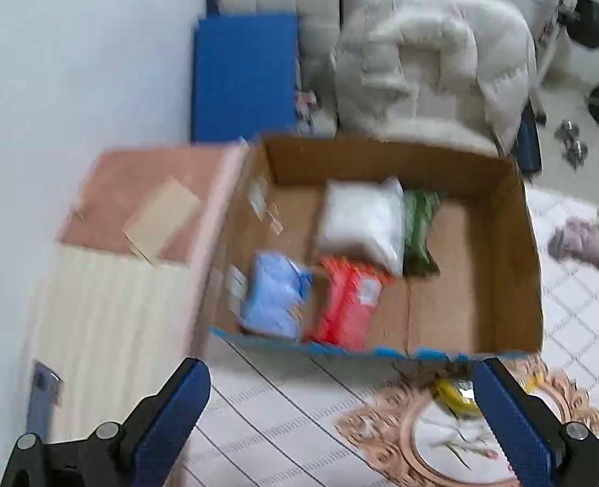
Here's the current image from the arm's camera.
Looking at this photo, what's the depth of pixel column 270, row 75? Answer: roughly 82.8 cm
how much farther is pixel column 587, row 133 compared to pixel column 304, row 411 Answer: roughly 101.7 cm
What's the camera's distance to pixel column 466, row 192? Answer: roughly 42.2 cm
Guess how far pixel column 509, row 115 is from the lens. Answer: roughly 75.8 cm
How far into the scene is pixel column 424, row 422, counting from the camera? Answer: roughly 33.1 cm
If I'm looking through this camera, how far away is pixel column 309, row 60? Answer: roughly 91.8 cm
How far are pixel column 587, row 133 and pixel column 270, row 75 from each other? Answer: roughly 191.6 cm
